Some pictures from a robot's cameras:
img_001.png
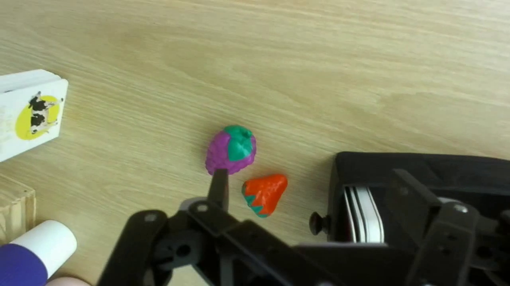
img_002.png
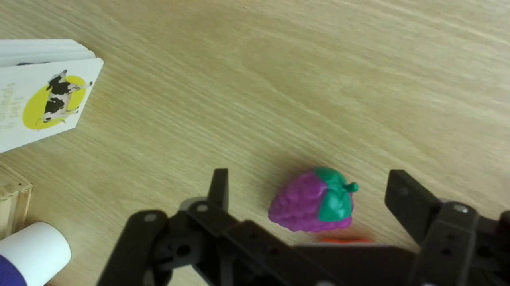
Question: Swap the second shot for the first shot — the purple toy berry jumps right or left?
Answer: Left

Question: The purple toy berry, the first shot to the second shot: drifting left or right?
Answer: Right

